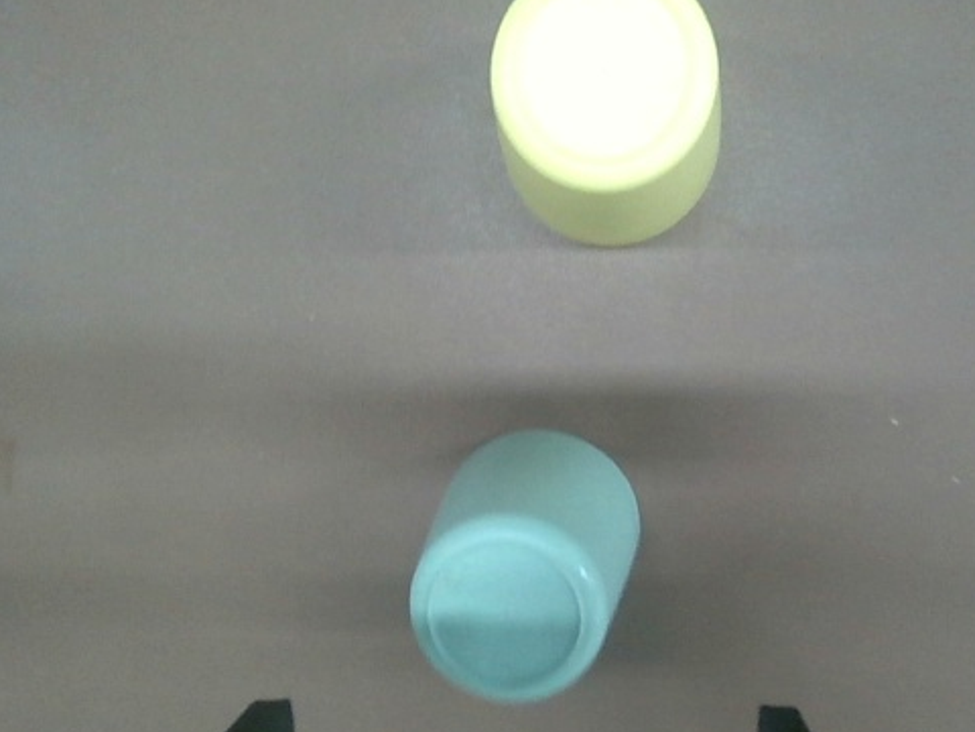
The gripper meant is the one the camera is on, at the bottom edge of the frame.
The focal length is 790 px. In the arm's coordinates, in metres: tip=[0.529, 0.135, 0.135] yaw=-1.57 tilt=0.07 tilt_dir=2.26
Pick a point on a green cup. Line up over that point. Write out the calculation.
Green cup: at (525, 592)
Where the gripper would land: (556, 620)
Gap right in the image ≈ -0.009 m
Gap up in the image ≈ 0.008 m
Image right, in the arm's axes = (cos(yaw), sin(yaw)) = (cos(-1.57), sin(-1.57)) = (0.001, -1.000)
Image up, in the arm's axes = (-sin(yaw), cos(yaw)) = (1.000, 0.001)
Move = gap right × image right + gap up × image up = -0.009 × (0.001, -1.000) + 0.008 × (1.000, 0.001) = (0.008, 0.009) m
Target = tip + move = (0.529, 0.135) + (0.008, 0.009) = (0.537, 0.144) m
Distance to move = √(0.008² + 0.009²) = 0.012 m
Already lined up (within 0.02 m)? 0.012 < 0.02, so yes
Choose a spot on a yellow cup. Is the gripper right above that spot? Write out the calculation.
Yellow cup: at (608, 92)
Where the gripper would land: (556, 620)
Gap right in the image ≈ 0.015 m
Gap up in the image ≈ 0.138 m
Image right, in the arm's axes = (cos(yaw), sin(yaw)) = (cos(-1.57), sin(-1.57)) = (0.001, -1.000)
Image up, in the arm's axes = (-sin(yaw), cos(yaw)) = (1.000, 0.001)
Move = gap right × image right + gap up × image up = 0.015 × (0.001, -1.000) + 0.138 × (1.000, 0.001) = (0.138, -0.015) m
Target = tip + move = (0.529, 0.135) + (0.138, -0.015) = (0.667, 0.120) m
Distance to move = √(0.138² + (-0.015)²) = 0.139 m
Lined up (within 0.02 m)? 0.139 ≥ 0.02, so no
